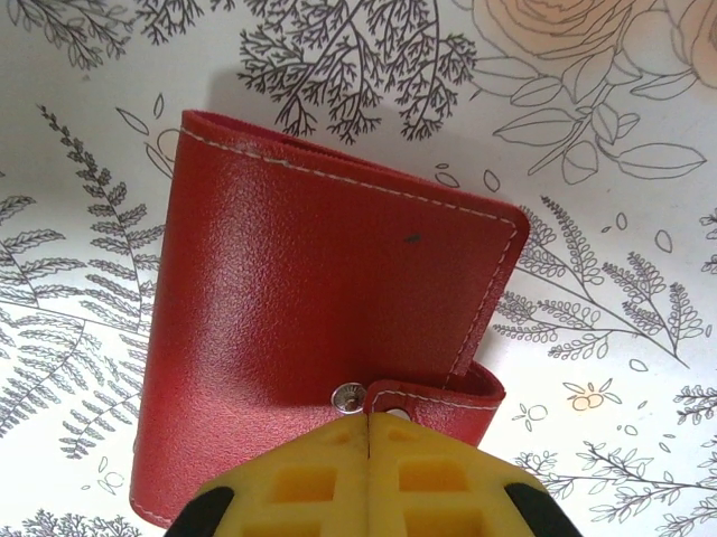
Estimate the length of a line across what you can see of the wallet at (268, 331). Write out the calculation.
Real span ≈ 7.2 cm
Endpoints: (154, 315), (472, 360)
Apparent span = √((472 − 154)² + (360 − 315)²) = 321 px
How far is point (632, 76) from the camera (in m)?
0.094
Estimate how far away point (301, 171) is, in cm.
8.0
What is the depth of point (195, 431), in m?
0.101
